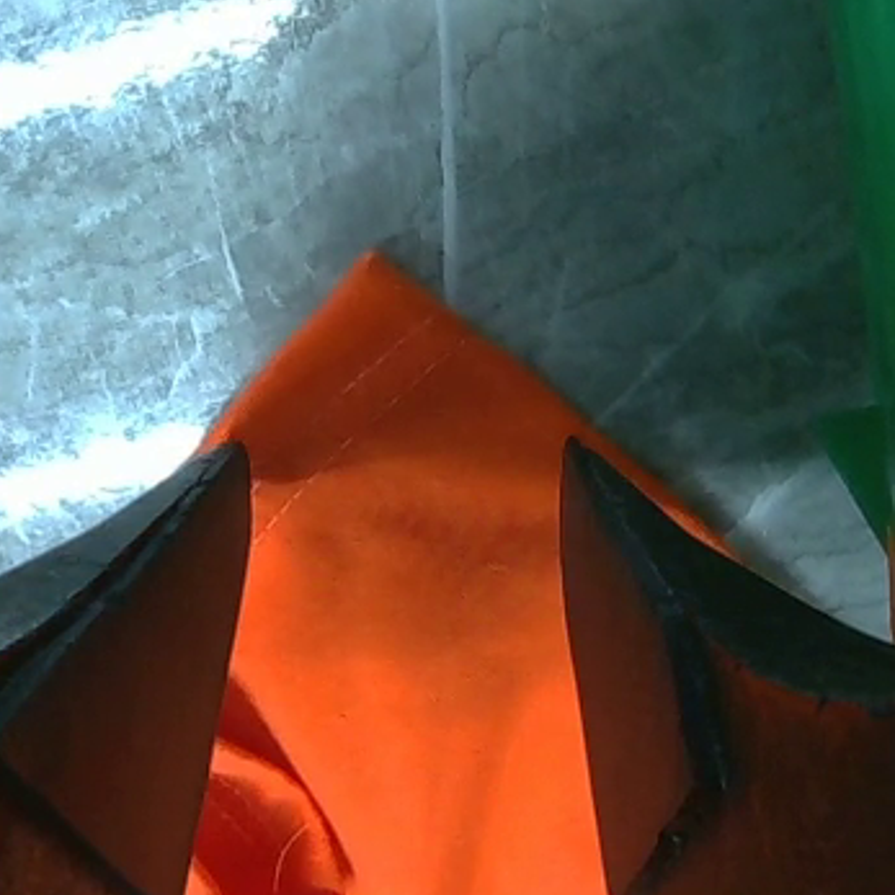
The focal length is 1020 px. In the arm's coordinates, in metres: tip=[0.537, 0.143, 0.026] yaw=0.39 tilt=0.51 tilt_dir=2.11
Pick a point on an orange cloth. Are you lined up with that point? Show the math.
Orange cloth: at (401, 803)
Where the gripper would land: (404, 453)
Offset right in the image ≈ -0.001 m
Offset up in the image ≈ -0.069 m
Image right, in the arm's axes = (cos(yaw), sin(yaw)) = (cos(0.39), sin(0.39)) = (0.925, 0.380)
Image up, in the arm's axes = (-sin(yaw), cos(yaw)) = (-0.380, 0.925)
Move = offset right × image right + offset up × image up = -0.001 × (0.925, 0.380) + (-0.069) × (-0.380, 0.925) = (0.025, -0.064) m
New position = tip + move = (0.537, 0.143) + (0.025, -0.064) = (0.562, 0.079) m
Length of the move = √(0.025² + (-0.064)²) = 0.069 m
Lined up (within 0.02 m)? 0.069 ≥ 0.02, so no
